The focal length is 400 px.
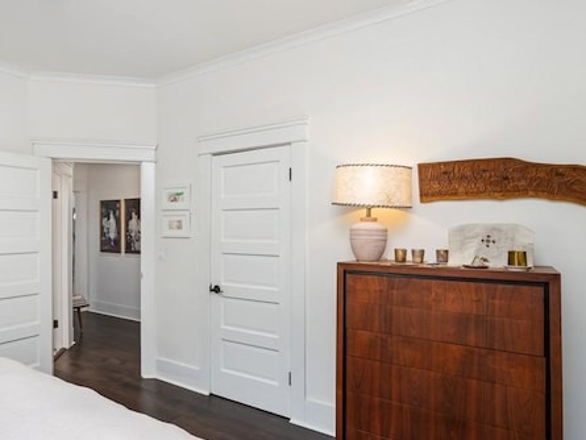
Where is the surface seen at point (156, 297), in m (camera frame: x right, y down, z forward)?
(-1.29, 0.72, 3.61)

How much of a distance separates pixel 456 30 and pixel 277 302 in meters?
2.05

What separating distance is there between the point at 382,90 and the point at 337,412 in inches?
76.8

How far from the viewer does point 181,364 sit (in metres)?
3.44

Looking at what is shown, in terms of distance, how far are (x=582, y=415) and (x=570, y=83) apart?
64.7 inches

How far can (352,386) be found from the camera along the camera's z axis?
2144 millimetres

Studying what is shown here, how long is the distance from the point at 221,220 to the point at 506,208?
198 cm

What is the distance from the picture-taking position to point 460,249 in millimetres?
2179

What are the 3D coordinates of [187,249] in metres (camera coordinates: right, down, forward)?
(-0.94, 0.26, 3.44)

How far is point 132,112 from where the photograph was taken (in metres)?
3.64

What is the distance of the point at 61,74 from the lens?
3442 millimetres

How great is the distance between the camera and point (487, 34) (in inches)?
93.7

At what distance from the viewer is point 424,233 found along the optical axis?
8.07 ft

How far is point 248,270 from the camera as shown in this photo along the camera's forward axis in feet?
10.2

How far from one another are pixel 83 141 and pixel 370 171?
8.63 ft

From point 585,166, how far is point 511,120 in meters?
0.41

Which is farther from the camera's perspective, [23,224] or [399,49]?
[23,224]

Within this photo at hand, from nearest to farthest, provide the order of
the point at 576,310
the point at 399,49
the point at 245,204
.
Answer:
the point at 576,310, the point at 399,49, the point at 245,204

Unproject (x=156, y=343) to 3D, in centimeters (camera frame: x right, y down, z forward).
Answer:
(-129, 116, 360)

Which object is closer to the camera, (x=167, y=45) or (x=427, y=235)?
(x=427, y=235)

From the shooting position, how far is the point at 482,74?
7.80ft

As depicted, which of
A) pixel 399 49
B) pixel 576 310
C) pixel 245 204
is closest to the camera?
pixel 576 310

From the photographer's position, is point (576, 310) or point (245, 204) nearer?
point (576, 310)
